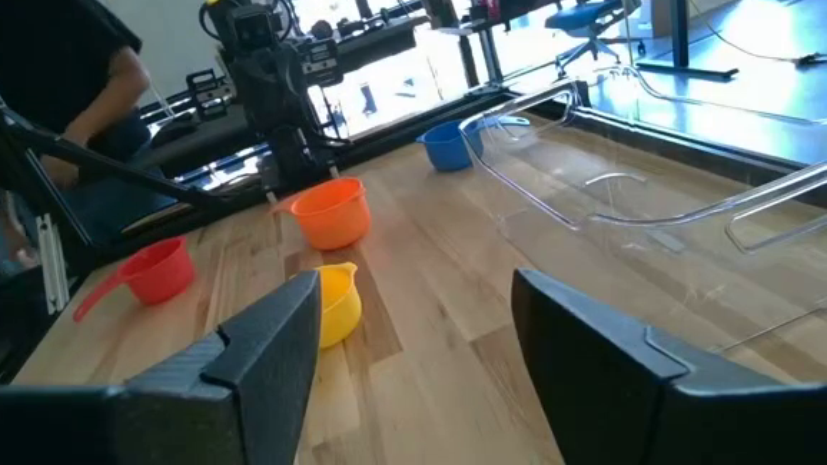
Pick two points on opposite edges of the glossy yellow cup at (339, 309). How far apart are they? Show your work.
True span ~ 6.5 cm
Endpoints: (338, 265), (341, 340)
Span in pixels = sqrt((341 - 338)**2 + (340 - 265)**2) = 75 px
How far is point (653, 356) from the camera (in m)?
0.066
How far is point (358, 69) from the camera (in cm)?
116.0
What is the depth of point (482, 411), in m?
0.280
